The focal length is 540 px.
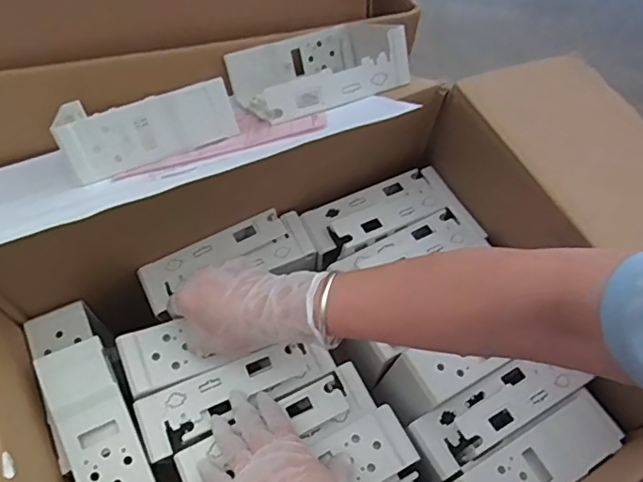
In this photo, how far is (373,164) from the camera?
2.130 ft

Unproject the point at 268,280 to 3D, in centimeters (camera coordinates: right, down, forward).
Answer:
(-4.2, 3.2, 43.0)

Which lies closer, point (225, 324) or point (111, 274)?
point (225, 324)

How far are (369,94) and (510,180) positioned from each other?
0.153 m

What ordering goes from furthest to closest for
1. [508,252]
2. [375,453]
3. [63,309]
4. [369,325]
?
[63,309] > [375,453] > [369,325] > [508,252]

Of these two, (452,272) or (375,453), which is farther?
(375,453)

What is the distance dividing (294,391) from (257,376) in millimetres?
35

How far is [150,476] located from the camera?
1.410 feet

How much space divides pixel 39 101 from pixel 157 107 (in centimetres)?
17.4

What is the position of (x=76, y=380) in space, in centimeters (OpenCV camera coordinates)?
(-20.2, 11.6, 44.9)

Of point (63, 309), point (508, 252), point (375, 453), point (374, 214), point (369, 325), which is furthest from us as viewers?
point (374, 214)

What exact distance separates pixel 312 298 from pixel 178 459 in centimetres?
17.7

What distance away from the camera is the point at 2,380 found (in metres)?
0.397

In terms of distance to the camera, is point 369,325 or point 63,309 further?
point 63,309

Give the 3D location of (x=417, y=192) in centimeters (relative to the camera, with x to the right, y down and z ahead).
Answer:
(10.3, -5.2, 57.5)

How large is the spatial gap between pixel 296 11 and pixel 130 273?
0.363m

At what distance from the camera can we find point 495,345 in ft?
1.131

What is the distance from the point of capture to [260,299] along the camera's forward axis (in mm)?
416

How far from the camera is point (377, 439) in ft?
1.455

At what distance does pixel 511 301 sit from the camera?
0.323 metres

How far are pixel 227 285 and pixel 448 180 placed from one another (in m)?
0.276

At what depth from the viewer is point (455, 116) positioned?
1.742 feet

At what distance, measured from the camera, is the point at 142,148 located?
47.8 centimetres
